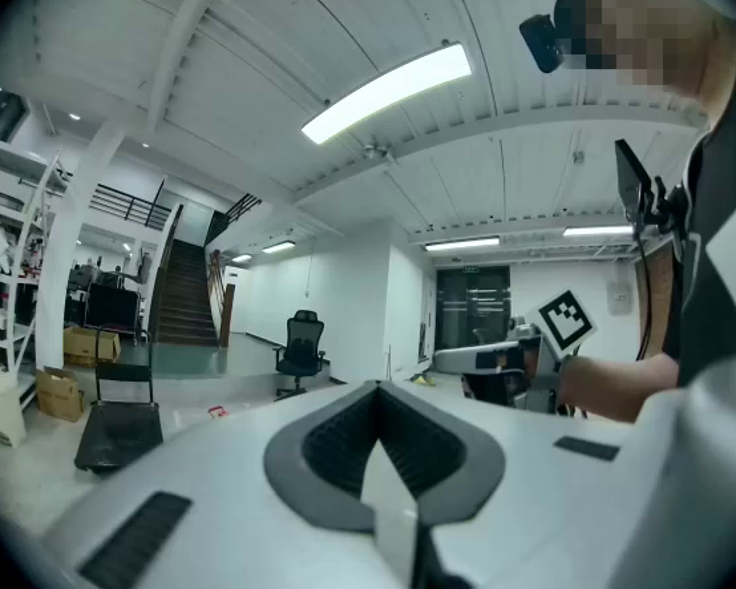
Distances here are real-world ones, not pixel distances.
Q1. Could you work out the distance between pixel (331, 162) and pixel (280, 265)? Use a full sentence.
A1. Between pixel (331, 162) and pixel (280, 265), the distance is 11.5 ft.

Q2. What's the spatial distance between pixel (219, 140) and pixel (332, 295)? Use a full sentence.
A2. A straight line from pixel (219, 140) to pixel (332, 295) would be 9.5 ft long.

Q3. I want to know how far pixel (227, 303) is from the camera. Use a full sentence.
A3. From the viewpoint of this photo, pixel (227, 303) is 12.0 ft away.

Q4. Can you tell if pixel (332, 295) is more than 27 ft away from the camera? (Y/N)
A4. N

